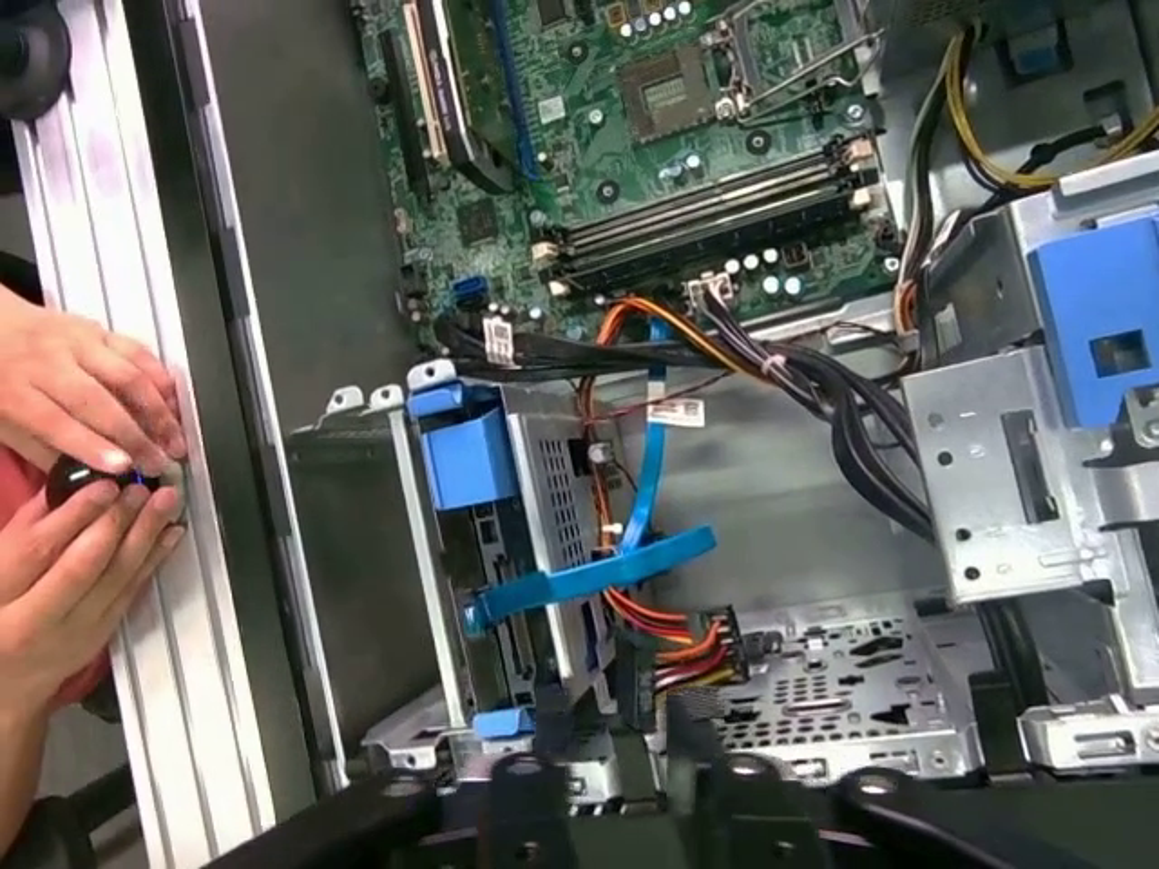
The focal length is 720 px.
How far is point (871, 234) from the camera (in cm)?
32.4
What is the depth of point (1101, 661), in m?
0.185
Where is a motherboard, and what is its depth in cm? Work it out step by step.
Location: (589, 152)
Opposite edges: (388, 176), (872, 141)
Apparent size = √((872 - 388)² + (176 - 141)²) = 485 px
Real size ≈ 25.0 cm
Depth = focal length · real size / apparent size = 720 · 25.0 / 485 = 37.1 cm
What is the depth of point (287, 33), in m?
0.323
